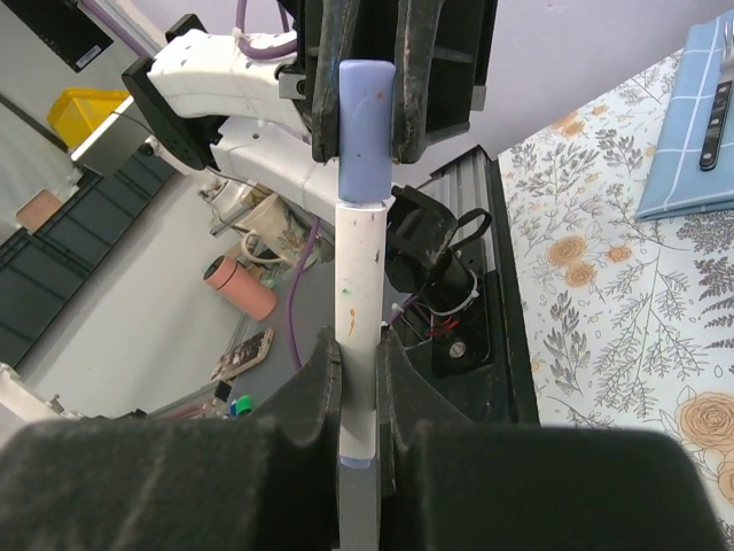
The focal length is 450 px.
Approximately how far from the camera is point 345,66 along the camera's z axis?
0.096m

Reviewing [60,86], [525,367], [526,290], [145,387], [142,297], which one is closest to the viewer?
[525,367]

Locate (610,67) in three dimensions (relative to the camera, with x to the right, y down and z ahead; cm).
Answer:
(33.0, -28.9, 60.5)

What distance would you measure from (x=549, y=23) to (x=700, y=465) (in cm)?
54.3

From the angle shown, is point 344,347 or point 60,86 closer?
point 344,347

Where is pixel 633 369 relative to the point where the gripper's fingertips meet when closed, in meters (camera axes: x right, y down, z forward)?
(0.206, 0.049, 0.193)

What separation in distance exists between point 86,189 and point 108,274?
438mm

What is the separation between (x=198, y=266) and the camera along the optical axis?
104.83 inches

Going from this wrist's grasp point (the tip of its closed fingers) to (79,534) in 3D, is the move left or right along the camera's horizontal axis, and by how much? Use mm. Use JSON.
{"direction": "left", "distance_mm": 18}

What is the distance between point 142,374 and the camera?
2158 mm

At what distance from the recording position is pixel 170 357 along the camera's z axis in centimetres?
230.2

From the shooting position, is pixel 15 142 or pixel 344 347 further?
pixel 15 142

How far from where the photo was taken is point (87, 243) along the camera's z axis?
6.995 ft

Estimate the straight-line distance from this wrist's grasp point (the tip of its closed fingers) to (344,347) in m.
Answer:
0.026

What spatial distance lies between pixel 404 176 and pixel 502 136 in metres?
0.174

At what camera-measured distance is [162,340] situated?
230.2cm

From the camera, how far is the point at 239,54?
34.2 centimetres

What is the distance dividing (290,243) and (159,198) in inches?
83.23

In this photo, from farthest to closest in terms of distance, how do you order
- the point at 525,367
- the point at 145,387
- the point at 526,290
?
the point at 145,387 > the point at 526,290 > the point at 525,367

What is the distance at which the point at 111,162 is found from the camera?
0.922 m

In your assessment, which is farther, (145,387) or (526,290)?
(145,387)

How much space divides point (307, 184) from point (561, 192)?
29.8cm

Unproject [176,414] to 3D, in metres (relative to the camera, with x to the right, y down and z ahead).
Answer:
(-0.351, 0.246, 0.822)

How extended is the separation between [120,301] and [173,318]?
0.281 metres

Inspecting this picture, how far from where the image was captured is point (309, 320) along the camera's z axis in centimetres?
74.3

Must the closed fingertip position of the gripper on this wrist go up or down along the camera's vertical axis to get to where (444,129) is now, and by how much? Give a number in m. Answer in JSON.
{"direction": "up", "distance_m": 0.070}

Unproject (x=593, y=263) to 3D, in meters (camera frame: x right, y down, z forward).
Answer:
(0.217, -0.016, 0.430)
